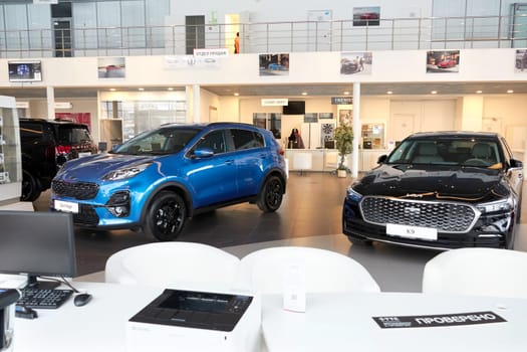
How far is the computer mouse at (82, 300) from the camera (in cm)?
169.4
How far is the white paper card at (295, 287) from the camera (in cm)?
153.5
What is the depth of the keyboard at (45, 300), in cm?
171.3
